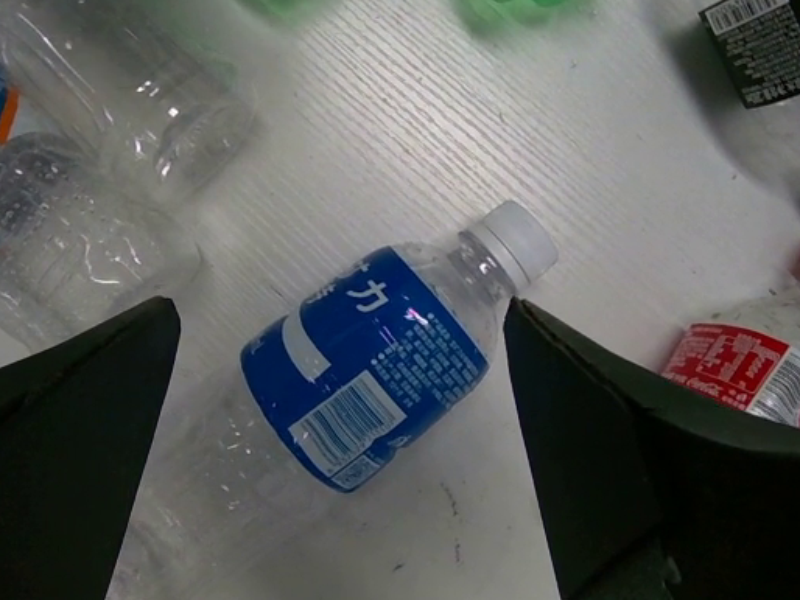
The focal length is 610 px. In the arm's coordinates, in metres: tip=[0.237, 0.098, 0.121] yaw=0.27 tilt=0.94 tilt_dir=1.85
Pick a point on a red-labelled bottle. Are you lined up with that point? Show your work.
Red-labelled bottle: at (763, 361)
Spot straight below the gripper: (350, 302)
Gap right in the image ≈ 0.142 m
Gap up in the image ≈ -0.020 m
Image right, in the arm's axes = (cos(yaw), sin(yaw)) = (cos(0.27), sin(0.27)) = (0.964, 0.267)
Image up, in the arm's axes = (-sin(yaw), cos(yaw)) = (-0.267, 0.964)
Move = gap right · image right + gap up · image up = 0.142 · (0.964, 0.267) + (-0.020) · (-0.267, 0.964) = (0.142, 0.019) m
Goal = tip + move = (0.237, 0.098) + (0.142, 0.019) = (0.379, 0.117) m
Length of the move = √(0.142² + 0.019²) = 0.143 m
Lined up (within 0.02 m)? 0.143 ≥ 0.02, so no
